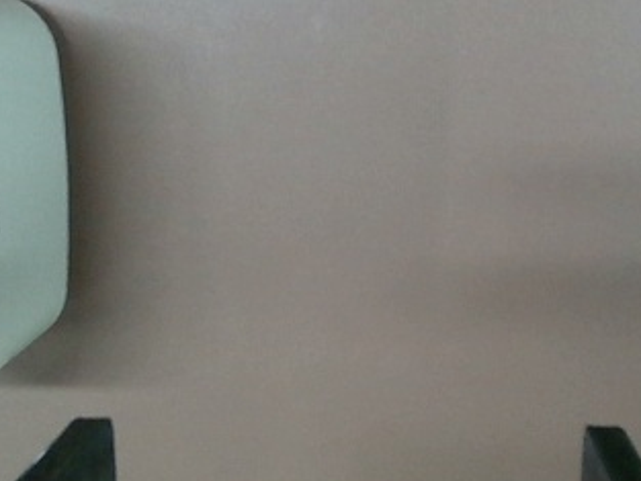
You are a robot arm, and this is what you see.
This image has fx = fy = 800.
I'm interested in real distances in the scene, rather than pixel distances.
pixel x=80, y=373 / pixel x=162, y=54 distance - 10 inches
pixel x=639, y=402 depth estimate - 24 inches
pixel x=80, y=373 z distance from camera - 25 inches
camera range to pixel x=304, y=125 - 23 inches
